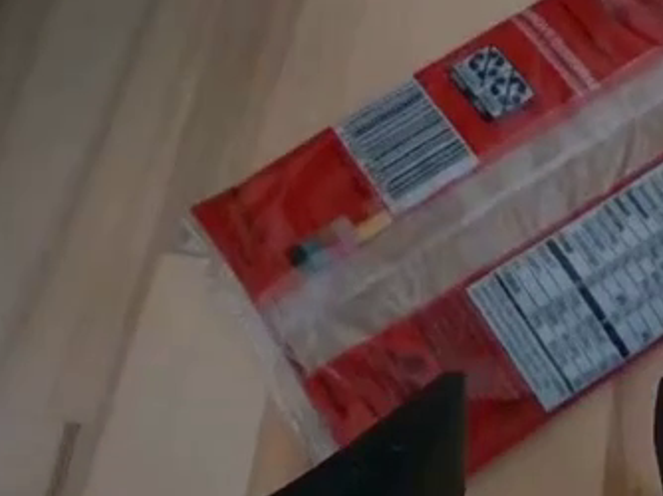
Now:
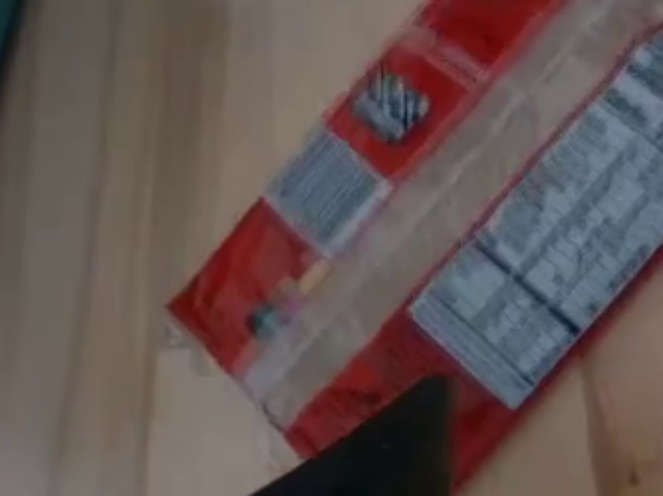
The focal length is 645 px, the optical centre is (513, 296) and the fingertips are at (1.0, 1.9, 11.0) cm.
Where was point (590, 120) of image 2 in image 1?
out of view
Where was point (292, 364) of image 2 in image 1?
[330, 308]
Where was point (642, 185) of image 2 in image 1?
out of view
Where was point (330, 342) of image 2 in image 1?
[377, 297]
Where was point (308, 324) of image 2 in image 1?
[357, 272]
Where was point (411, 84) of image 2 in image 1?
[519, 68]
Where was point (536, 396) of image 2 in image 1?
[570, 404]
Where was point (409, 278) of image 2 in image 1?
[476, 257]
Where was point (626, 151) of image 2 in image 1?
out of view
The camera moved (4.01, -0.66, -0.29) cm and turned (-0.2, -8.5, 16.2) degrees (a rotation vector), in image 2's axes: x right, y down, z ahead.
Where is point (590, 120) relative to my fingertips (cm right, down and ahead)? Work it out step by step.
In image 1: out of view, so can't triangulate
Estimated depth ≈ 17.4 cm
Right of the camera = (x − centre x) × depth ÷ focal length = (590 − 513) × 17.4 ÷ 645 = 2.1 cm
Down from the camera = (y − centre y) × depth ÷ focal length = (120 − 296) × 17.4 ÷ 645 = -4.7 cm
From the fingertips = (right, down, depth) − fingertips = (2.1, -4.7, 17.4) − (1.0, 1.9, 11.0) = (1.1, -6.6, 6.4) cm
Would the fingertips close on that exact spot? no
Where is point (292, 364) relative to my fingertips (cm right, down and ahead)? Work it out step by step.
In image 1: (330, 308)
Lens distortion: small
Corrected for the turn = (330, 308) rotated by (0.2, 8.5, -16.2) degrees = (439, 341)
Disparity in x = 439 − 292 = 147 px
Pixels from centre = 439 − 513 = -74 px
Depth = (focal length × move right − pixels from centre × move ahead) ÷ disparity = (645 × 4.01 − (-74) × (-0.29)) ÷ 147 = (2586.45 − 21.46) ÷ 147 = 2564.99 ÷ 147 = 17.4 cm
Right of the camera = (x − centre x) × depth ÷ focal length = (292 − 513) × 17.4 ÷ 645 = -6.0 cm
Down from the camera = (y − centre y) × depth ÷ focal length = (364 − 296) × 17.4 ÷ 645 = 1.8 cm
From the fingertips = (right, down, depth) − fingertips = (-6.0, 1.8, 17.4) − (1.0, 1.9, 11.0) = (-7.0, -0.1, 6.4) cm
Would the fingertips close on that exact spot? no
